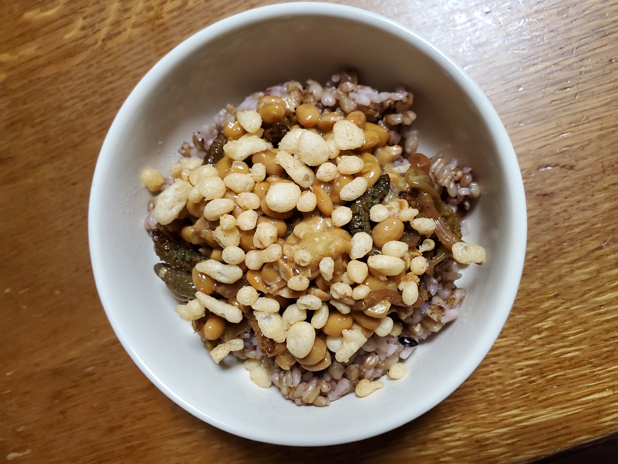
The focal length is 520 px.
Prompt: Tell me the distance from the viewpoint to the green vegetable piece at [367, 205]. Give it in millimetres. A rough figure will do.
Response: 167 mm

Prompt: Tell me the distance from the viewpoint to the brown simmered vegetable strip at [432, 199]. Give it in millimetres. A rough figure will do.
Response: 176 mm

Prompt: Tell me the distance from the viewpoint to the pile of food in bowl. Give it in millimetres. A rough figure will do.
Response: 159 mm

